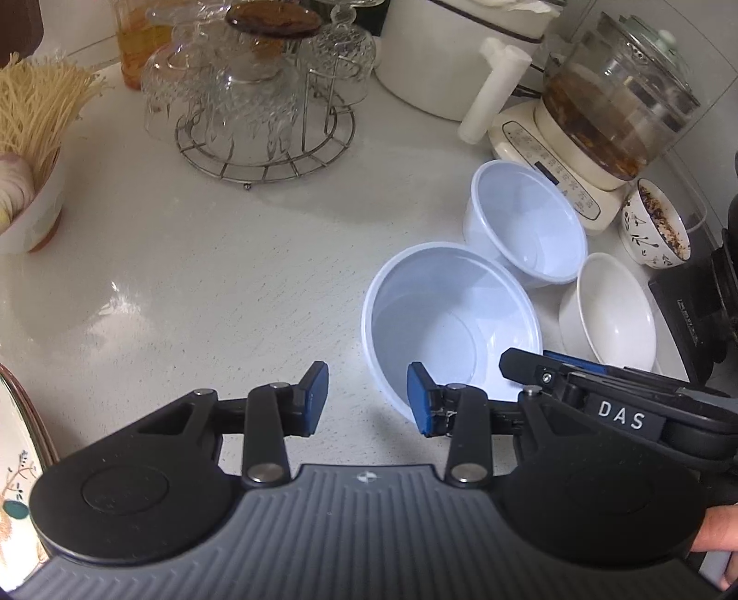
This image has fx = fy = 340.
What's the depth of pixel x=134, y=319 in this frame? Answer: 19 cm
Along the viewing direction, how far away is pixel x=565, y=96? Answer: 28 cm
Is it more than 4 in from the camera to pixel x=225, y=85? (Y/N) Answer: Y
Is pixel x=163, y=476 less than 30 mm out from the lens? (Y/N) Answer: N
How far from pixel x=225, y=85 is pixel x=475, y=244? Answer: 21 cm
